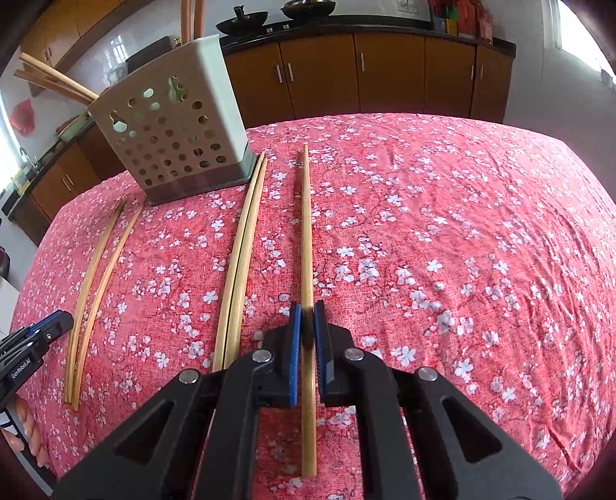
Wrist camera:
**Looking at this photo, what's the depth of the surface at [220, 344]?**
0.122 metres.

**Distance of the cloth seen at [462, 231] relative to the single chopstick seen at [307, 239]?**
0.116 metres.

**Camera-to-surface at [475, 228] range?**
0.149 metres.

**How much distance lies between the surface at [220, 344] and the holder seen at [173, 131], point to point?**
0.175 metres.

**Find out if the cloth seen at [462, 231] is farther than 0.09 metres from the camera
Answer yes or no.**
Yes.

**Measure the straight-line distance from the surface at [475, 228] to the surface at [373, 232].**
0.083 metres.

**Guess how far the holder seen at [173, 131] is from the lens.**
0.163 metres.

